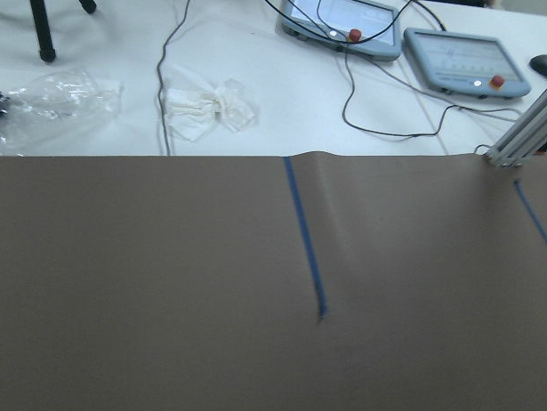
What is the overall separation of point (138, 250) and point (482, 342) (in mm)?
429

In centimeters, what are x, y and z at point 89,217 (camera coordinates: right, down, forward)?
(-21.6, 1.4, 48.5)

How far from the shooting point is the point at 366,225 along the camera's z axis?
0.570m

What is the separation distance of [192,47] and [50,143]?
1.206 feet

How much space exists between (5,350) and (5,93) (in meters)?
0.463

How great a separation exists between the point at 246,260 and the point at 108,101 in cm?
41.8

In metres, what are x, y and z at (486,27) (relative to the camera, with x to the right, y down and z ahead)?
(0.616, -0.515, 1.189)

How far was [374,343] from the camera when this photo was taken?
1.559 feet

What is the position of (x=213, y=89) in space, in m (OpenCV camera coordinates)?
(-0.115, -0.225, 0.801)

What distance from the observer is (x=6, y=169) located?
19.62 inches

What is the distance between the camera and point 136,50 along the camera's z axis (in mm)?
822

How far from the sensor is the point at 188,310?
45.0 centimetres

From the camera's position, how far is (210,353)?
0.429 meters

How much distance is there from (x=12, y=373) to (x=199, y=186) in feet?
0.931

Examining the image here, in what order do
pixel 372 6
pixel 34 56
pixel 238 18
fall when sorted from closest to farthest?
pixel 34 56
pixel 238 18
pixel 372 6

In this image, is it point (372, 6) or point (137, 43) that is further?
point (372, 6)

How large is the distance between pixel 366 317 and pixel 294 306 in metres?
0.088

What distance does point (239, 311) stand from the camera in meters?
0.461

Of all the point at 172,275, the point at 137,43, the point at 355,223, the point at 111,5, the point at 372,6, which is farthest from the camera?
the point at 372,6

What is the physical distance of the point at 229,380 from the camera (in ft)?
1.373

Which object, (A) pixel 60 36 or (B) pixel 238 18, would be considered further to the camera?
(B) pixel 238 18

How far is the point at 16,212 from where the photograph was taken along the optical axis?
470mm

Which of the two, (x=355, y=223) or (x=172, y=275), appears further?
(x=355, y=223)
